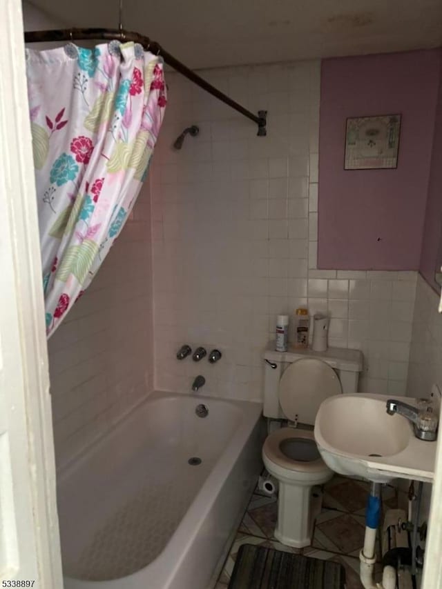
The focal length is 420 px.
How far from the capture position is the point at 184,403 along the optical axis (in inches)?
102

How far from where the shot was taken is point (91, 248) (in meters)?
0.94

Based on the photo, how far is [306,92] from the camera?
219 centimetres

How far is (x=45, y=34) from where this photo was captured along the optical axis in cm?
102

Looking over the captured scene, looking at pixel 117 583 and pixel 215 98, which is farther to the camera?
pixel 215 98

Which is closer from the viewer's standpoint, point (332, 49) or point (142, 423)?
point (332, 49)

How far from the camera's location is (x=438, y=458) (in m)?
0.72

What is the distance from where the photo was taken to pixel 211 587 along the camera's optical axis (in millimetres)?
1701

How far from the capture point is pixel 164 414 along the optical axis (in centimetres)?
259

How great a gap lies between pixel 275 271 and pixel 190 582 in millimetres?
1523

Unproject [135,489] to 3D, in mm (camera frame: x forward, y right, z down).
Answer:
(2162, -440, 1007)

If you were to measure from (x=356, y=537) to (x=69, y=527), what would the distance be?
1.31m

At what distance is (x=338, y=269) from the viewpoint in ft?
7.47

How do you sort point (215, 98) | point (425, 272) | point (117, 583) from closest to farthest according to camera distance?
point (117, 583) → point (425, 272) → point (215, 98)

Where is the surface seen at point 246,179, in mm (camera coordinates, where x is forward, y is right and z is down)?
(2355, 142, -647)

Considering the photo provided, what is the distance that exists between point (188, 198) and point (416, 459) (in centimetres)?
181

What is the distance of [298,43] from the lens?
76.4 inches

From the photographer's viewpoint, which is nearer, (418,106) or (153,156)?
(418,106)

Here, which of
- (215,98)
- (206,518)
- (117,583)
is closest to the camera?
(117,583)

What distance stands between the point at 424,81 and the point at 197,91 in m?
1.16

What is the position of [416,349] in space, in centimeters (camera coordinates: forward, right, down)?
(202, 94, 26)

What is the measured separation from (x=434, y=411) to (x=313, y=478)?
28.7 inches

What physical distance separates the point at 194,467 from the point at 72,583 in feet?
3.69
